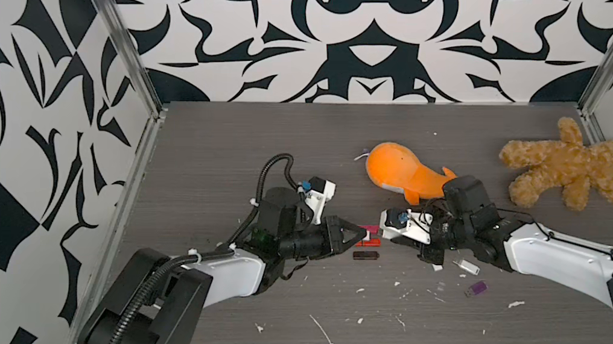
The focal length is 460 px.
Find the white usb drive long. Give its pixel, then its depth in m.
(466, 265), 0.934 m
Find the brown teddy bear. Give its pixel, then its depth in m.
(607, 169), 1.000 m
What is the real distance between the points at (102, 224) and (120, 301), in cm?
63.2
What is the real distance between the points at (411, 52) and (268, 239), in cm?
63.5
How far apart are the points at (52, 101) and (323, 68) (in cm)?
60.0
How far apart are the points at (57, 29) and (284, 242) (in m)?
0.602
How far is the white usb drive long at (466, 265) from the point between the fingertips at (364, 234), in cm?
23.1
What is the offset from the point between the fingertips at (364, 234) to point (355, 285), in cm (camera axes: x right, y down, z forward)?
-1.8, 11.2, 4.7
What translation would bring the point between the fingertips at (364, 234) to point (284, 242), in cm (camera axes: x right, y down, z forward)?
-13.8, -0.4, -10.7
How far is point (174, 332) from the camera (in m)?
0.458
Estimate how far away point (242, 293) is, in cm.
64.3
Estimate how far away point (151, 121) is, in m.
1.258
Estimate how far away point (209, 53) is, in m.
1.139
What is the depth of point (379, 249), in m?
0.964
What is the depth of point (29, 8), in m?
0.789
